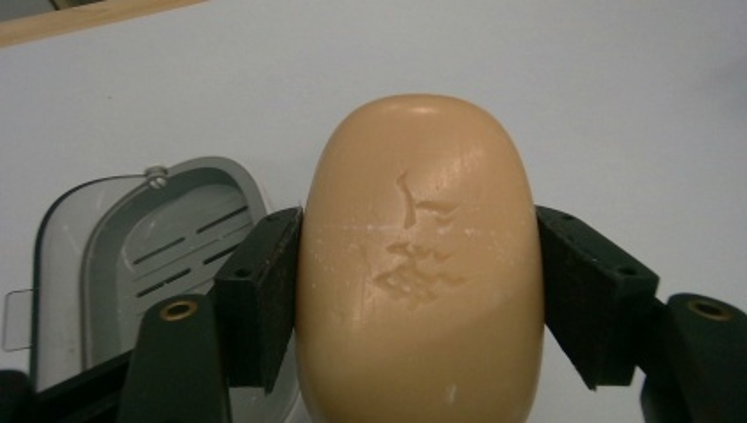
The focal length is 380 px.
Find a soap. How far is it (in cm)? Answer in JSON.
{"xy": [418, 289], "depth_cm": 7.5}
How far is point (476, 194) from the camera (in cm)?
8.2
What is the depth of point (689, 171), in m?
0.253
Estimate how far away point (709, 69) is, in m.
0.314
